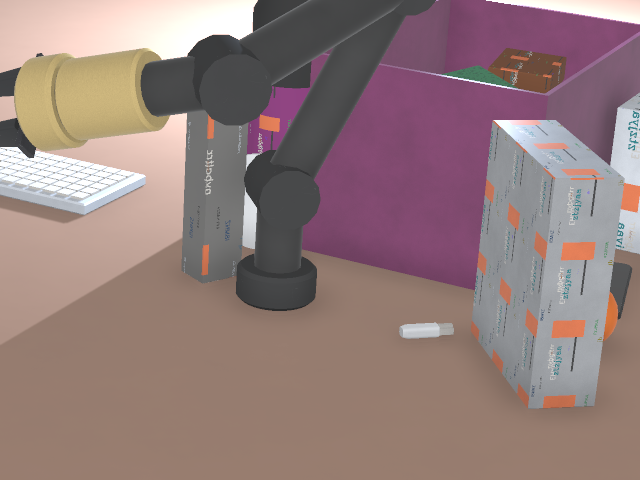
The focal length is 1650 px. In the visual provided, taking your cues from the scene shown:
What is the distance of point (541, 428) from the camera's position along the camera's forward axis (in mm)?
1431

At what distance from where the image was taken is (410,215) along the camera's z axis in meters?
1.729

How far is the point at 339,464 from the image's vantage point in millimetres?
1347

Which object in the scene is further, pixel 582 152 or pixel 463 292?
pixel 463 292

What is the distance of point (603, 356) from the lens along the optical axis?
5.194 feet

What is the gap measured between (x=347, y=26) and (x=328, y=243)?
362 millimetres

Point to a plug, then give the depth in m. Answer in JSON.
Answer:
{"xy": [425, 330], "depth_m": 1.591}

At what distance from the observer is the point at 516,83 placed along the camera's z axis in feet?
6.262

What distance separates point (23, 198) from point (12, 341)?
1.267ft

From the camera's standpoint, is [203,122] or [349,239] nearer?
[203,122]

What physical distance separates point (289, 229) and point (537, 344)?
0.295 metres

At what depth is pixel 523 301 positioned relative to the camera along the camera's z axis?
4.822 ft

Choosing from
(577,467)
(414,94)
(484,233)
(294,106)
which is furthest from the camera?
(294,106)

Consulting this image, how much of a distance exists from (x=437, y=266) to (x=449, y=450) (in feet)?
1.248

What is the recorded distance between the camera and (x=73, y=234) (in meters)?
1.799

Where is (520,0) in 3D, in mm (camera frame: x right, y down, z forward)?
(375, -448, 3089)

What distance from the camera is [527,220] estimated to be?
145.6cm

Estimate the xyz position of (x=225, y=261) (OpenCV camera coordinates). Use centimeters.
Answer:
(-9.7, 2.2, 169.9)
